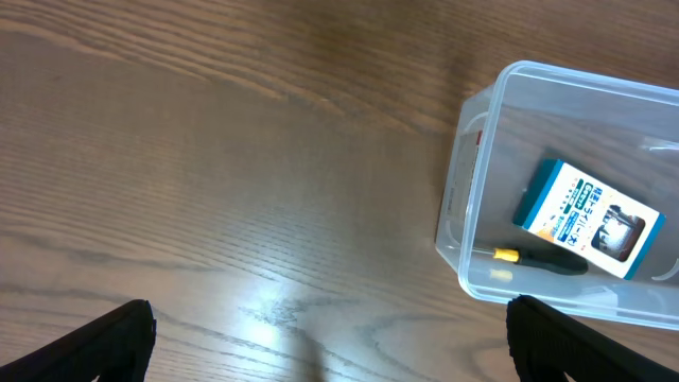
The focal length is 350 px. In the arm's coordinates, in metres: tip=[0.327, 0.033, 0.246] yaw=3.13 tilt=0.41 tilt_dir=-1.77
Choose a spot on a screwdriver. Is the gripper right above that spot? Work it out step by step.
Screwdriver: at (559, 261)
Going straight down, the gripper lands at: (320, 211)
Offset right in the picture ≈ 0.256 m
Offset up in the picture ≈ -0.053 m
Picture right, in the arm's axes = (cos(yaw), sin(yaw)) = (cos(3.13), sin(3.13)) = (-1.000, 0.012)
Picture up, in the arm's axes = (-sin(yaw), cos(yaw)) = (-0.012, -1.000)
Move = offset right × picture right + offset up × picture up = 0.256 × (-1.000, 0.012) + (-0.053) × (-0.012, -1.000) = (-0.255, 0.056) m
Target = tip + move = (0.327, 0.033) + (-0.255, 0.056) = (0.072, 0.089) m
Length of the move = √((-0.255)² + 0.056²) = 0.261 m
Lined up (within 0.02 m)? 0.261 ≥ 0.02, so no
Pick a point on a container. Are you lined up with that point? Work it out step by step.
Container: at (590, 120)
Going straight down, the gripper lands at: (320, 211)
Offset right in the picture ≈ 0.285 m
Offset up in the picture ≈ 0.098 m
Picture right, in the arm's axes = (cos(yaw), sin(yaw)) = (cos(3.13), sin(3.13)) = (-1.000, 0.012)
Picture up, in the arm's axes = (-sin(yaw), cos(yaw)) = (-0.012, -1.000)
Move = offset right × picture right + offset up × picture up = 0.285 × (-1.000, 0.012) + 0.098 × (-0.012, -1.000) = (-0.286, -0.095) m
Target = tip + move = (0.327, 0.033) + (-0.286, -0.095) = (0.041, -0.062) m
Length of the move = √((-0.286)² + (-0.095)²) = 0.301 m
Lined up (within 0.02 m)? 0.301 ≥ 0.02, so no
